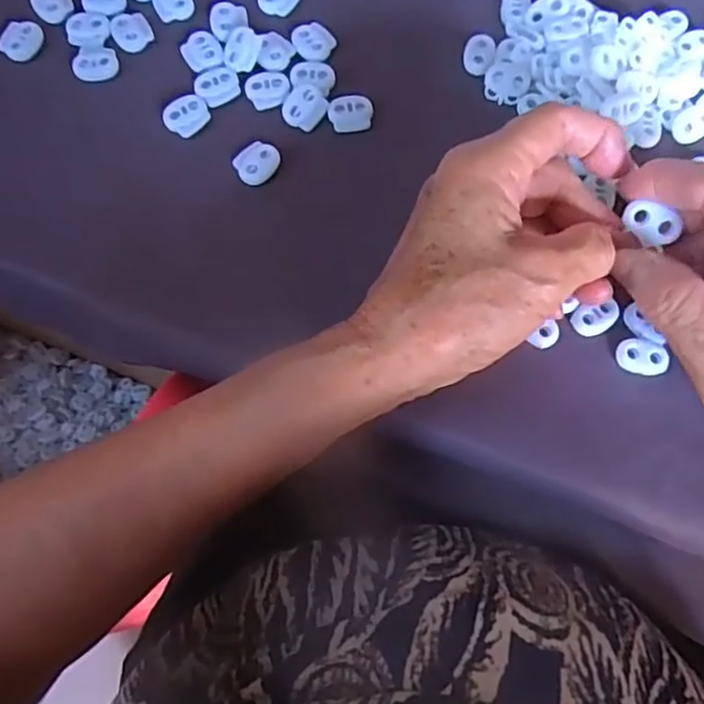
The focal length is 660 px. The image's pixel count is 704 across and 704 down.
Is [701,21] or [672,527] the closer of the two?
[672,527]

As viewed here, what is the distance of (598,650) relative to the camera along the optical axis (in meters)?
0.264

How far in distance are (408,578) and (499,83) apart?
0.244m

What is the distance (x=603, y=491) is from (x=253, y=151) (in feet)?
0.746

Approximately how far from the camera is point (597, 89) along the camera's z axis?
0.321 meters

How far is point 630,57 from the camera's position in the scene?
32.5cm

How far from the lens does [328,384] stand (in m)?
0.223

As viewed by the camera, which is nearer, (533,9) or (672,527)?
(672,527)

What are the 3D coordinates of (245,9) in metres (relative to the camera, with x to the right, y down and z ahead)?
(-0.056, -0.180, 0.345)

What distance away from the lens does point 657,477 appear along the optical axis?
28.3 cm

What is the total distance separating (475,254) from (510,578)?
150mm

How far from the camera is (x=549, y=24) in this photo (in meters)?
0.332

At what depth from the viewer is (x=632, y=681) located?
10.12 inches

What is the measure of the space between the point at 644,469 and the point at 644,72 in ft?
0.638

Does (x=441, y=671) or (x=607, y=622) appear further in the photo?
(x=607, y=622)

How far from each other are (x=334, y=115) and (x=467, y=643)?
249 mm

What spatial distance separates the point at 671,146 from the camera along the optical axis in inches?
12.87

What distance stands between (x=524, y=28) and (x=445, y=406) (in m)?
0.200

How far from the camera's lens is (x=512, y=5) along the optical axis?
0.346 meters

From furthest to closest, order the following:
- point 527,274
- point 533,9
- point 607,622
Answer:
point 533,9 → point 607,622 → point 527,274

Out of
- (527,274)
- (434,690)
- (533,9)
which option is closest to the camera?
(527,274)

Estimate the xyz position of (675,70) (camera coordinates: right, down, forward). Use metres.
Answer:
(0.160, -0.139, 0.325)

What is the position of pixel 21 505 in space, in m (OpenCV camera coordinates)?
(-0.122, 0.056, 0.242)
